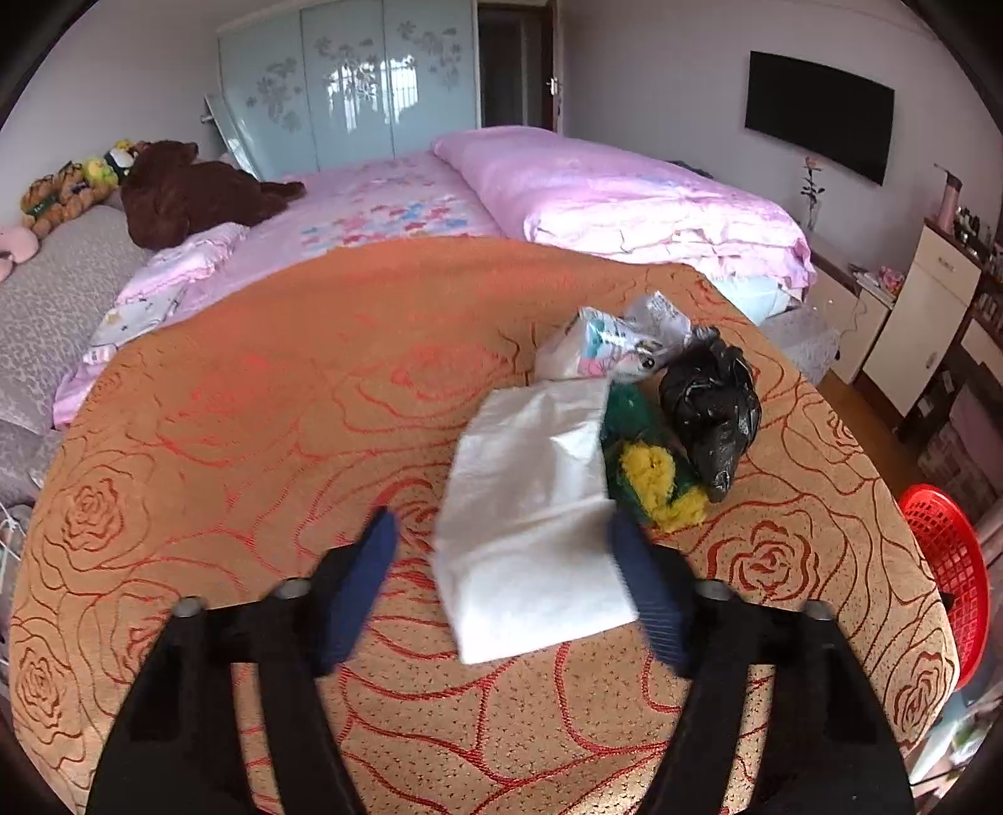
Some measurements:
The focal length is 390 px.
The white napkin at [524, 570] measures 5.5 cm across.
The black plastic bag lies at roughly 13.5 cm from the camera.
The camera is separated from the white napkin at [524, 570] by 10.7 cm.
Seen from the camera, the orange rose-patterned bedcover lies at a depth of 17.3 cm.
